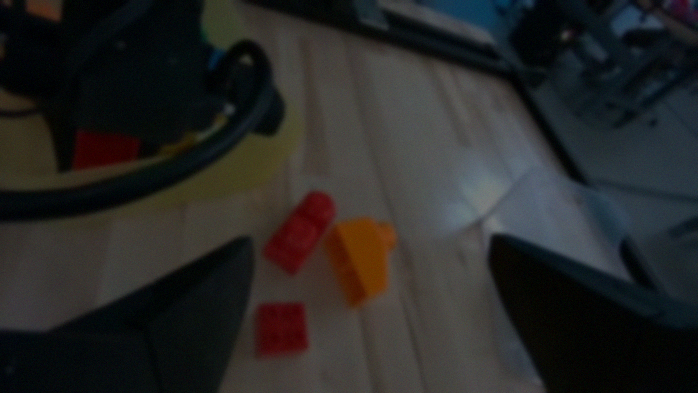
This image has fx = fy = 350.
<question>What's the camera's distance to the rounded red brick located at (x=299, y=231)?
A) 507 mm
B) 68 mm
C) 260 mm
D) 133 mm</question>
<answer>C) 260 mm</answer>
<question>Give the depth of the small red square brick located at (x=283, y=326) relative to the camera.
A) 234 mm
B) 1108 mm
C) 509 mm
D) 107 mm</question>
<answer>A) 234 mm</answer>
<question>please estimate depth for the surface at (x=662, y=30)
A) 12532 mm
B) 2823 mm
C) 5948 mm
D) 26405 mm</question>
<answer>B) 2823 mm</answer>
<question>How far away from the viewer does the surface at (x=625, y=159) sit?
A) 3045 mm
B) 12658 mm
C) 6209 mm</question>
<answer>A) 3045 mm</answer>
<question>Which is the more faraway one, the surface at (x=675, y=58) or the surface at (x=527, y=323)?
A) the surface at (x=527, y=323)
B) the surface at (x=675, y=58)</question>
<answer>B) the surface at (x=675, y=58)</answer>
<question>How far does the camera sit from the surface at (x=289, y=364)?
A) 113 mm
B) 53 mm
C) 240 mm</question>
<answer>C) 240 mm</answer>
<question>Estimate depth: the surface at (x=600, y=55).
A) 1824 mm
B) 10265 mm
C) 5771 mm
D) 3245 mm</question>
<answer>D) 3245 mm</answer>
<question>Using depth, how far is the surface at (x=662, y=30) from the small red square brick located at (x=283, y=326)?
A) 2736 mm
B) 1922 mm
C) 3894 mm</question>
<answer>C) 3894 mm</answer>
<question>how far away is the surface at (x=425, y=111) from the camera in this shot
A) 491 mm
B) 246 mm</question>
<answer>A) 491 mm</answer>
